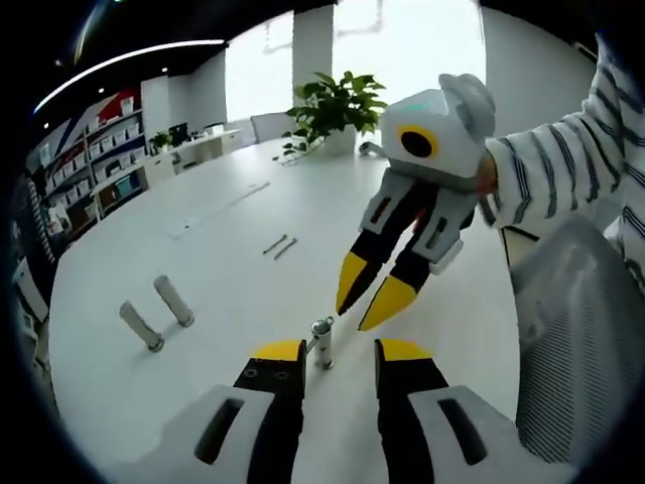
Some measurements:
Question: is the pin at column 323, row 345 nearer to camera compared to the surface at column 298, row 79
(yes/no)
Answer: Yes

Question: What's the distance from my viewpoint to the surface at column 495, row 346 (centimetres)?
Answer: Roughly 17.6cm

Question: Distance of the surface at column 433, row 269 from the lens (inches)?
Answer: Roughly 5.6in

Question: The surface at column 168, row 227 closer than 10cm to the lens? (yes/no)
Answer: No

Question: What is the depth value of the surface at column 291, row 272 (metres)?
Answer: Roughly 0.275m

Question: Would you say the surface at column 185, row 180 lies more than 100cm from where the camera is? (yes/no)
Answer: No

